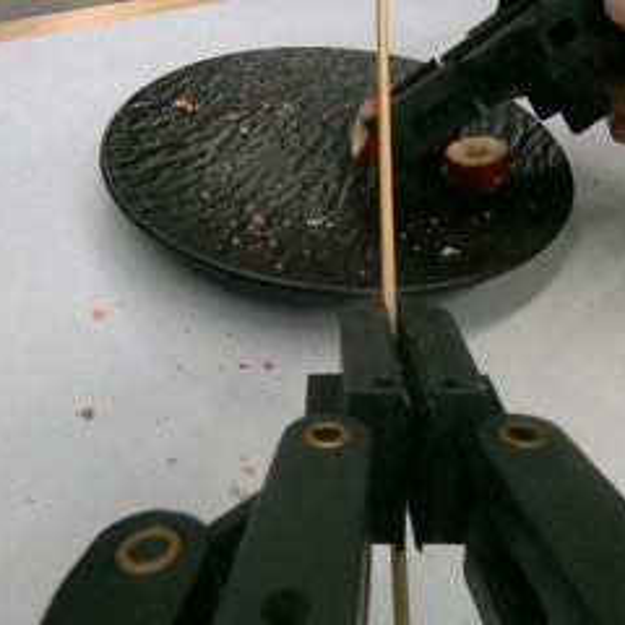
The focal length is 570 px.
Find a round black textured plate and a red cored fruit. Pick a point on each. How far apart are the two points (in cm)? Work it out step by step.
Round black textured plate: pixel (235, 178), depth ~ 24.9 cm
Red cored fruit: pixel (477, 154), depth ~ 25.3 cm
Difference across the image ~ 10.8 cm
Depth difference = 25.3 - 24.9 = 0.4 cm
Distance = sqrt(difference across the image**2 + depth difference**2) = sqrt(10.8**2 + 0.4**2) = 10.8 cm
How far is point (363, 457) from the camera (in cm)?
6.7
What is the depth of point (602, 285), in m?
0.236
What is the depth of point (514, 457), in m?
0.066
